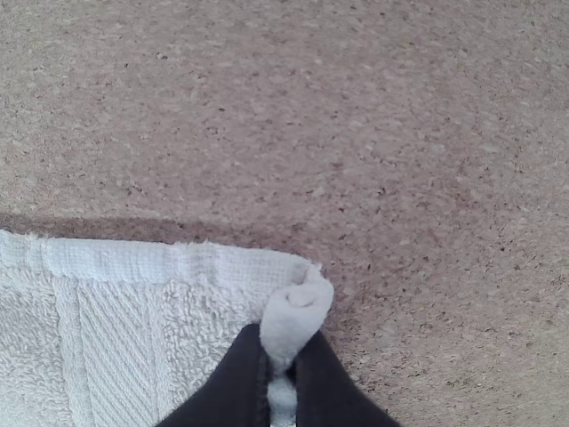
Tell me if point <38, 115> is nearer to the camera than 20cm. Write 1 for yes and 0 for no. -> 1
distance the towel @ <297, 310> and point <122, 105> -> About 5.5cm.
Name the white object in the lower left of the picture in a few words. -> A white towel
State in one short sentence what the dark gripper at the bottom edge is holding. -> The corner of the white towel is held between the dark gripper's fingers.
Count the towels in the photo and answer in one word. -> One
